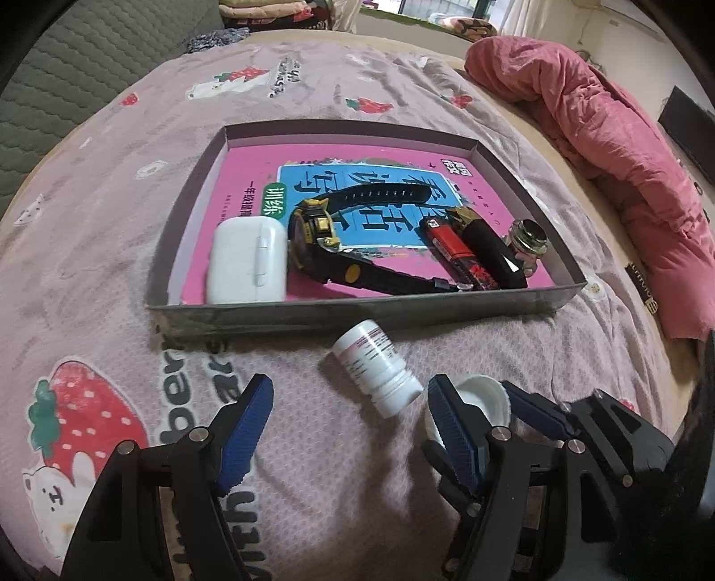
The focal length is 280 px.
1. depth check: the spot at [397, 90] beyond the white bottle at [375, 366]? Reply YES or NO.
YES
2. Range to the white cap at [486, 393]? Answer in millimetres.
Roughly 140 millimetres from the viewpoint.
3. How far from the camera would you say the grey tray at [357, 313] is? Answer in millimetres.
135 millimetres, roughly.
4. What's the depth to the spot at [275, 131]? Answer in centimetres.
Its depth is about 24.0 centimetres.
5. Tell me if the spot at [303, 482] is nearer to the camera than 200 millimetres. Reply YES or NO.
YES
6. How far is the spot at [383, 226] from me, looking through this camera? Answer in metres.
0.198 metres.
